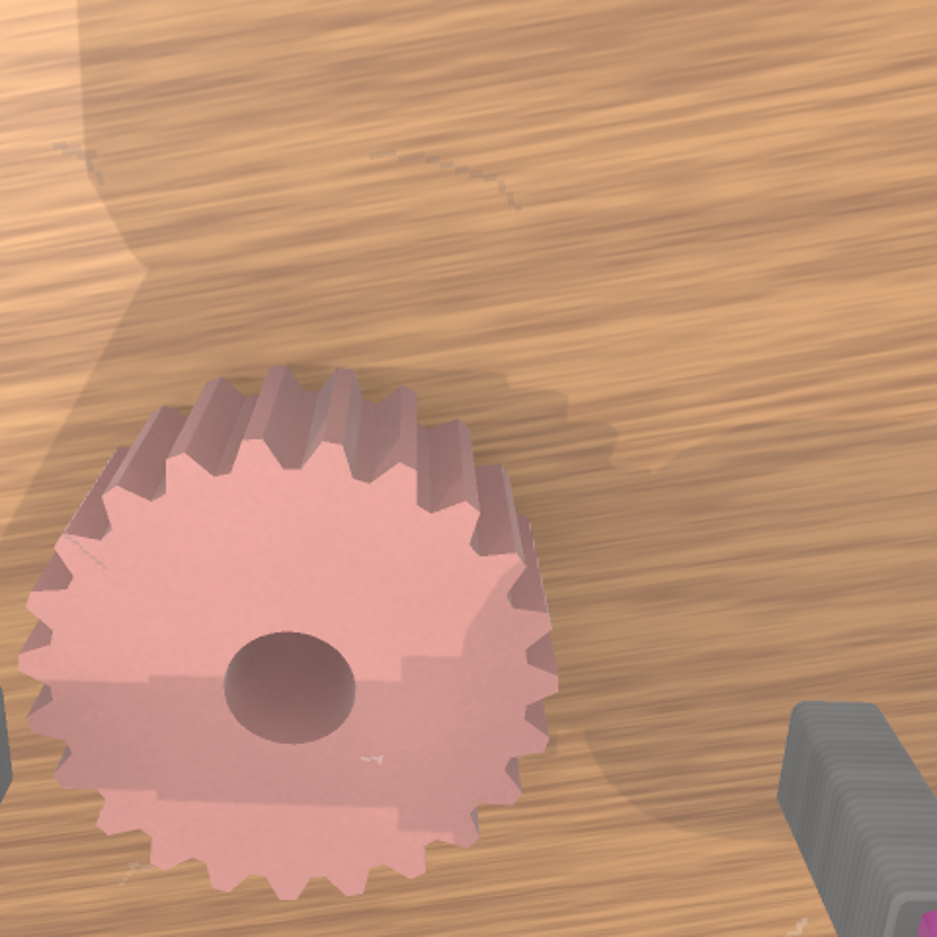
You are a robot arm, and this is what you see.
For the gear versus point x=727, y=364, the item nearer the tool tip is the gear.
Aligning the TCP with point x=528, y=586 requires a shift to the right.
